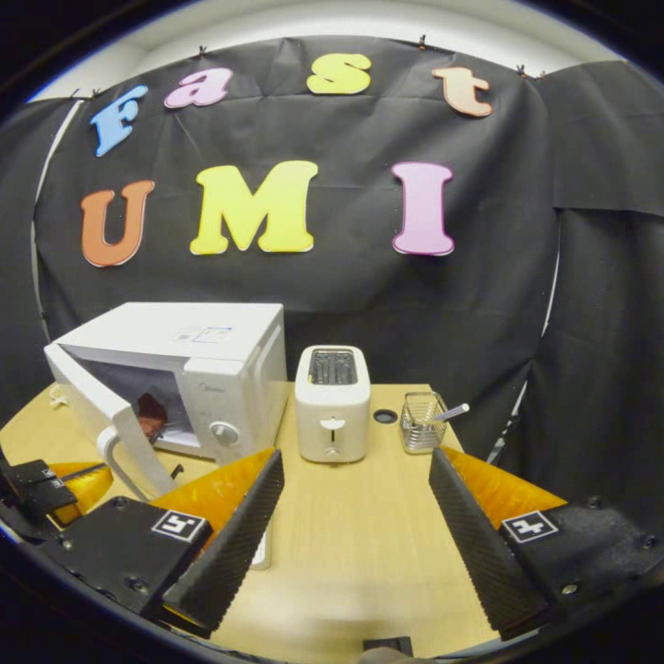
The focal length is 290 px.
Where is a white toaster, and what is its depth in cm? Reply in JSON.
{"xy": [330, 374], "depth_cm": 52.1}
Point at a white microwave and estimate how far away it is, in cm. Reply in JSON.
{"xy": [183, 361], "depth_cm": 35.2}
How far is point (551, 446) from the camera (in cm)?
75.7
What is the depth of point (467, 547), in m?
0.075
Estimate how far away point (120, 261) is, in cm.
70.1
